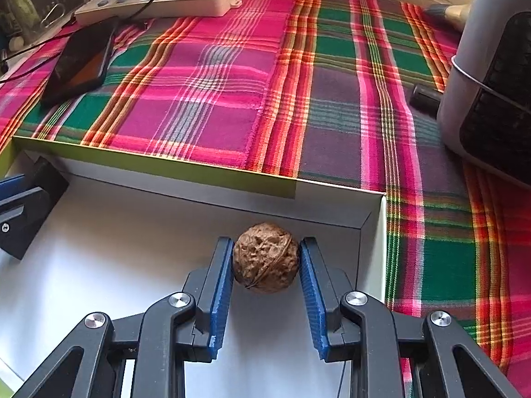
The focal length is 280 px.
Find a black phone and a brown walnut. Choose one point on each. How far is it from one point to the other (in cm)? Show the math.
Black phone: pixel (80, 64), depth ≈ 23.0 cm
Brown walnut: pixel (265, 257), depth ≈ 10.7 cm
Offset in the image plane ≈ 23.9 cm
Depth offset = 23.0 - 10.7 = 12.3 cm
Distance = √(offset in the image plane² + depth offset²) = √(23.9² + 12.3²) = 26.9 cm
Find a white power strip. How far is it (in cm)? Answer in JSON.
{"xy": [160, 0], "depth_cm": 27.5}
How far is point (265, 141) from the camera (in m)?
0.172
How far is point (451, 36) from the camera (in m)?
0.264
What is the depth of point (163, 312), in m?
0.072
